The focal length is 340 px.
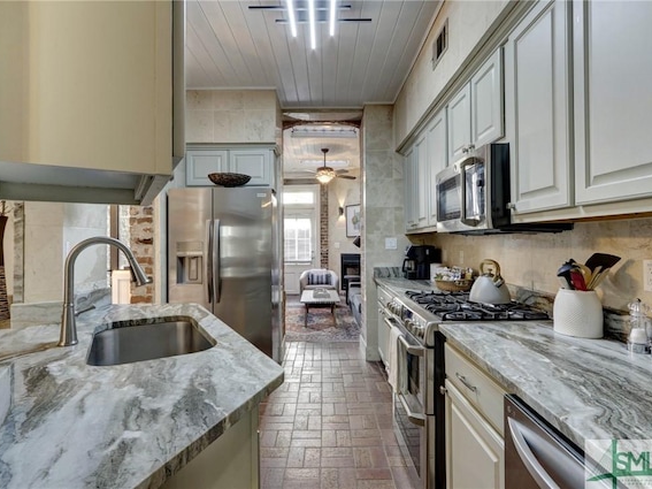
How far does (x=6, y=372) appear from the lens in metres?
0.78

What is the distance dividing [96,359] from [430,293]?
195 centimetres

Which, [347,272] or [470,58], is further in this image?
[347,272]

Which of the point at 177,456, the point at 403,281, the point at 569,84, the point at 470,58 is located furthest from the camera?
the point at 403,281

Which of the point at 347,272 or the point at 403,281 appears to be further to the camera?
the point at 347,272

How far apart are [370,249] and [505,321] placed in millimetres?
2124

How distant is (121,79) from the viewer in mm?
668

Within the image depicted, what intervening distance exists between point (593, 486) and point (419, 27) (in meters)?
2.74

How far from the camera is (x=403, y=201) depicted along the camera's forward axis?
3678 millimetres

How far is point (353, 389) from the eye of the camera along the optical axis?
2.97 metres

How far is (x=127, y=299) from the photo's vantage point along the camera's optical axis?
12.8 feet

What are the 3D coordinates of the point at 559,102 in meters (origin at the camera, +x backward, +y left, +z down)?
(-1.21, -0.86, -0.52)

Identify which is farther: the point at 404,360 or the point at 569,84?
the point at 404,360

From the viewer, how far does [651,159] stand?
872 millimetres

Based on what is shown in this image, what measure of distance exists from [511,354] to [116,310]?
6.28ft

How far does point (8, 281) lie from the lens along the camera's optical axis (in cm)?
159

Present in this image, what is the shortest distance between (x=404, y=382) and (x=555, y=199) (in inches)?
47.9

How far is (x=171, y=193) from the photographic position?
3.18 meters

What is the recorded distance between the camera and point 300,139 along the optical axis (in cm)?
568

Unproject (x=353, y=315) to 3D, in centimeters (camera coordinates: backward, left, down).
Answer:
(-572, -48, 121)

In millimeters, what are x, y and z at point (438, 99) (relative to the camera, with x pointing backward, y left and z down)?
(-2382, -804, -1030)

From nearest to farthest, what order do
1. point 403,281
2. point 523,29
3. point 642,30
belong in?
1. point 642,30
2. point 523,29
3. point 403,281

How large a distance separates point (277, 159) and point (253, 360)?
308cm
